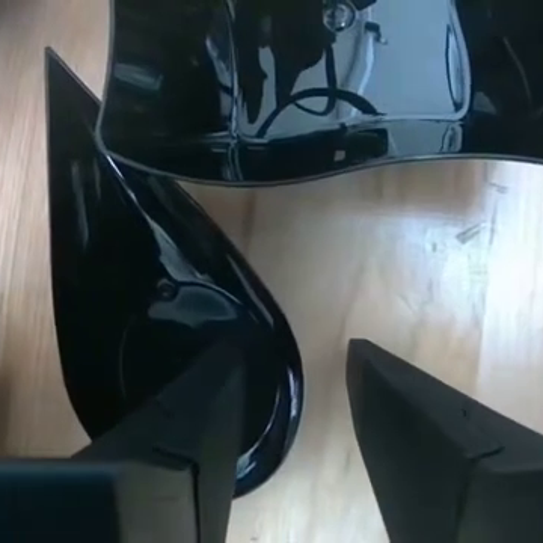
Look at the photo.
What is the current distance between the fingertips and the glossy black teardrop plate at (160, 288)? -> about 1.3 in
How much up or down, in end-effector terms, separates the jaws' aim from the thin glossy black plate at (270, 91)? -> 2.2 in up
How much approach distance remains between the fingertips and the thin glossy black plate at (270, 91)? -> about 0.4 in
